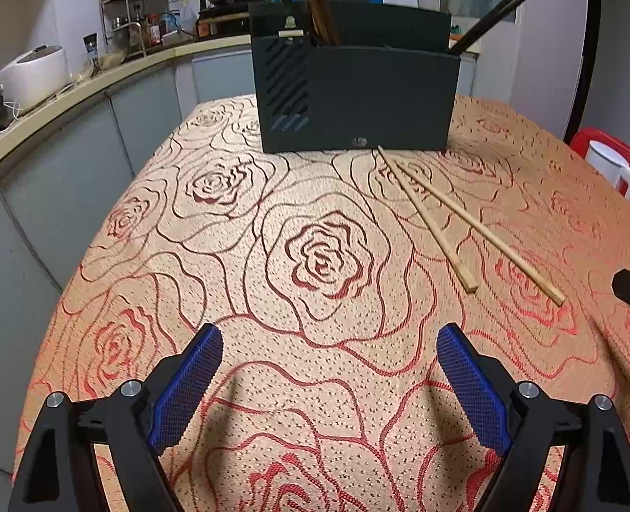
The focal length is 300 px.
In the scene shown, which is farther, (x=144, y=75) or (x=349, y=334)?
(x=144, y=75)

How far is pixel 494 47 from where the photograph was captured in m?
0.74

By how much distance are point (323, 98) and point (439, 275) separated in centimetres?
20.2

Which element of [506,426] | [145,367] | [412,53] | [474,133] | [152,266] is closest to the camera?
[506,426]

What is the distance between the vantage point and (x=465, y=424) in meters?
0.11

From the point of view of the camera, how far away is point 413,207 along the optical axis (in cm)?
23.2

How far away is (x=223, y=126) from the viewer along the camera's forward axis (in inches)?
15.27

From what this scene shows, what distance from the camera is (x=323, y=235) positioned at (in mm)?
211

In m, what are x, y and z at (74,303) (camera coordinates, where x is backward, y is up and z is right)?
(-0.168, -0.036, -0.178)

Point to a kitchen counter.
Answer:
[60,105]

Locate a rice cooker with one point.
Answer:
(35, 76)

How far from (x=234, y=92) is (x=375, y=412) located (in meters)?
1.19

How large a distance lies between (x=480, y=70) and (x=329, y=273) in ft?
3.89

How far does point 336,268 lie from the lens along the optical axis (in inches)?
7.39

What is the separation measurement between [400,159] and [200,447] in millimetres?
298

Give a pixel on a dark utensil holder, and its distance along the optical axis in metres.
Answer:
(357, 95), 0.265 metres

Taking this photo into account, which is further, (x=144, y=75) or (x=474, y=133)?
(x=144, y=75)

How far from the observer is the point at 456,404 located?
0.12 meters

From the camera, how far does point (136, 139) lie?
0.77m

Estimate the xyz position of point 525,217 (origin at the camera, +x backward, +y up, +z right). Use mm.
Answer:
(-221, 34, 189)
